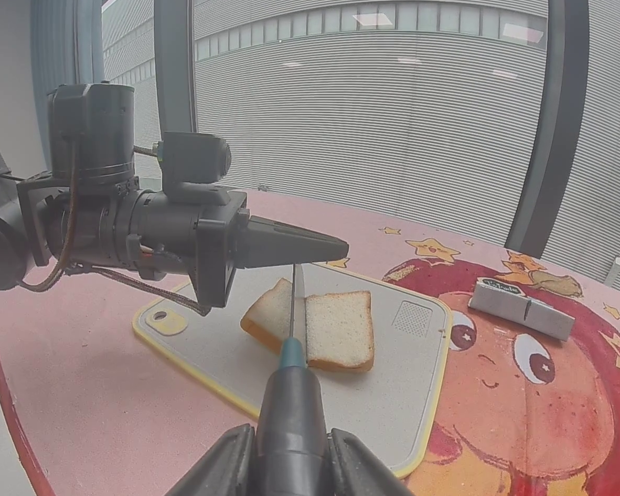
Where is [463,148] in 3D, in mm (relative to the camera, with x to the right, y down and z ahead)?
(471, -318, 775)

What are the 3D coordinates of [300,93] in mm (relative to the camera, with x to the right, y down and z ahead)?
(-28, -582, 971)

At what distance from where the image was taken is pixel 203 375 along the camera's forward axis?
168mm

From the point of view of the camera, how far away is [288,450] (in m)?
0.062

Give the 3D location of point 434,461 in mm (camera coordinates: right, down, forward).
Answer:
(75, 120, 122)

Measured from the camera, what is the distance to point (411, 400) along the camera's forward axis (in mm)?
158

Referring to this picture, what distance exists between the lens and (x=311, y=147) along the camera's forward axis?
1.035 metres

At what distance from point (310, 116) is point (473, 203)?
64.3cm

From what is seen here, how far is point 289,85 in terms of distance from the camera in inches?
38.60

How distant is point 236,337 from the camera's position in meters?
0.204

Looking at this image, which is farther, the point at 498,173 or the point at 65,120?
the point at 498,173

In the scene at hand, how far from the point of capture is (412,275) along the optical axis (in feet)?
1.055

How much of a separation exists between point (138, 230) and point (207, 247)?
0.056m

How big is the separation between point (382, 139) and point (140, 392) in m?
0.950

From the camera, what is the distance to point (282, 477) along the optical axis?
0.056 m

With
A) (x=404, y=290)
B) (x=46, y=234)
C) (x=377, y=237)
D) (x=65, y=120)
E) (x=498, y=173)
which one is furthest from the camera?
(x=498, y=173)

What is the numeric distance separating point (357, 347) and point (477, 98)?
86.5cm

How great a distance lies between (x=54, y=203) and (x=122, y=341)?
12.5 centimetres

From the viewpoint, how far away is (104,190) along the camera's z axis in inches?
5.66

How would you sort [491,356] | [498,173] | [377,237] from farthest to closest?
[498,173] → [377,237] → [491,356]

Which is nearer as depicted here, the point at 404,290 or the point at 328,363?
the point at 328,363

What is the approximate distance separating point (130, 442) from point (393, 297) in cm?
25.5

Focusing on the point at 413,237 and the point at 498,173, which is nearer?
the point at 413,237
